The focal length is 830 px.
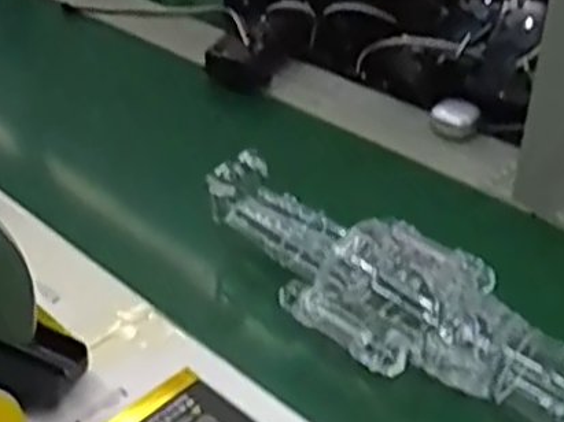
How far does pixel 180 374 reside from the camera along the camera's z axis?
543 millimetres

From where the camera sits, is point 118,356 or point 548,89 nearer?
point 118,356

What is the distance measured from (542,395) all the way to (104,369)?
273 mm

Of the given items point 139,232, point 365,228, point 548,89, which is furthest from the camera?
point 139,232

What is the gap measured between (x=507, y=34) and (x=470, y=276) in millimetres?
331

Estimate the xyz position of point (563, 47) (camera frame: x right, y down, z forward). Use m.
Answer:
(0.208, -0.122, 0.625)

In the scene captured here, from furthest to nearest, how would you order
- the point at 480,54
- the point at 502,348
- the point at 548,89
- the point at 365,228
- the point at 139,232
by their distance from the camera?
the point at 139,232 → the point at 480,54 → the point at 548,89 → the point at 365,228 → the point at 502,348

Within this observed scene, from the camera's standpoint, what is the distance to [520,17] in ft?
2.613

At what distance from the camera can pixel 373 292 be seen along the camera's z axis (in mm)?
568

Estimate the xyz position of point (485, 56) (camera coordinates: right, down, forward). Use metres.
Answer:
(0.198, -0.151, 0.822)

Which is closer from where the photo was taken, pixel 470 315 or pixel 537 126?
pixel 470 315

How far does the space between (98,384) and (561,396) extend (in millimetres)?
283

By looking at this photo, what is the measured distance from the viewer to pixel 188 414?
0.517 metres

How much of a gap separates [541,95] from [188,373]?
0.344m

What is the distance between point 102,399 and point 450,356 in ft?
0.726

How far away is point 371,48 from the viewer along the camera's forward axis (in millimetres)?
891

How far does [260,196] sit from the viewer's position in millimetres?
650

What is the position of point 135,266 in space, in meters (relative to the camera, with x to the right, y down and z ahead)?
(-0.275, 0.104, 1.541)

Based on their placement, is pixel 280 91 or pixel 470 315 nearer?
pixel 470 315

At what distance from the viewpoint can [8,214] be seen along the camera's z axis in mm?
660

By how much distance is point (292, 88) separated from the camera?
0.861 metres

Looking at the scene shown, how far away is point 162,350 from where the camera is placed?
56.3 centimetres

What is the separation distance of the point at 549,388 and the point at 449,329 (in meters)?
0.066
